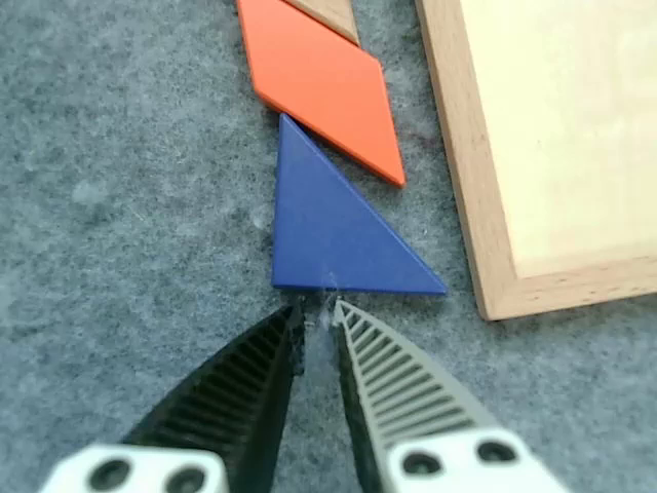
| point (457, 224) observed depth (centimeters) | 13.0 |
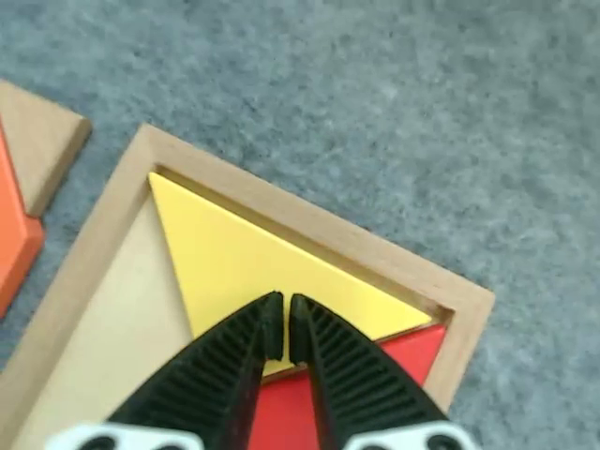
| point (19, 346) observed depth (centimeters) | 12.4 |
